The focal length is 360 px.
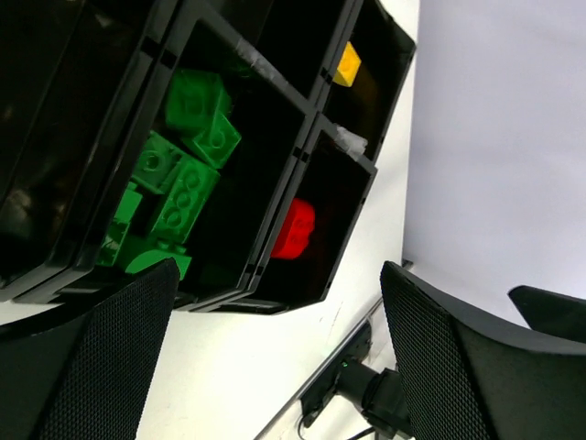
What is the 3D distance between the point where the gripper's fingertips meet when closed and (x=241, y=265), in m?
0.11

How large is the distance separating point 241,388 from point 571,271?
1.777 feet

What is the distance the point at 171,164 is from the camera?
241mm

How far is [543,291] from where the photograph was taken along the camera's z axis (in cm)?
24.7

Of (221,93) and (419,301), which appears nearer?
(419,301)

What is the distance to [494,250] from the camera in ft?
2.08

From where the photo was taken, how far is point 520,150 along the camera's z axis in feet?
1.75

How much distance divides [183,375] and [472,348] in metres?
0.33

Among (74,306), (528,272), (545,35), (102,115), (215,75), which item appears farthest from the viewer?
(528,272)

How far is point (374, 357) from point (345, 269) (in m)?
0.29

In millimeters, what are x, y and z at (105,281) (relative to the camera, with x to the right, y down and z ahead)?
(-113, 36, 217)

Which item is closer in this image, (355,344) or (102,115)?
(102,115)

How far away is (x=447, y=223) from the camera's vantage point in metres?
0.67

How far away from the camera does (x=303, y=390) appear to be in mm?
541

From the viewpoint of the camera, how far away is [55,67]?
0.641 ft

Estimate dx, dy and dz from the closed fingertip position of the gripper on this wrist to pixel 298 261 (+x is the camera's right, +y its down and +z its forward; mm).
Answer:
(12, 23, 219)

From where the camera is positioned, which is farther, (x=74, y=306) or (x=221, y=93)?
(x=221, y=93)

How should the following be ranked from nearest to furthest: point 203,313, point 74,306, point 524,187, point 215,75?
point 74,306 → point 215,75 → point 203,313 → point 524,187

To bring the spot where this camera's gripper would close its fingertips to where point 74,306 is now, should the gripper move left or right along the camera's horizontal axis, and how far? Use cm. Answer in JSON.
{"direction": "left", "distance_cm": 5.1}

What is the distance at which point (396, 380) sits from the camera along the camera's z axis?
53.7 cm

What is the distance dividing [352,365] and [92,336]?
1.872 feet

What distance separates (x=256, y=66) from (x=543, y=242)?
57.8cm

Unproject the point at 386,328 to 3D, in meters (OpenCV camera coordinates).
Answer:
(0.199, 0.222, 0.748)

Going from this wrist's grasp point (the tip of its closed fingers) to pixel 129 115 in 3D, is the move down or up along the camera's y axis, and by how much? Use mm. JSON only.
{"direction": "up", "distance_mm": 66}

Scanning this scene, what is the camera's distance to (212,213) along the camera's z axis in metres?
0.28

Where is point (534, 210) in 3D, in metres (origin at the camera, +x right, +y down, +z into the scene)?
(0.384, -0.019, 0.561)

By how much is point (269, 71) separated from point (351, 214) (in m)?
0.17
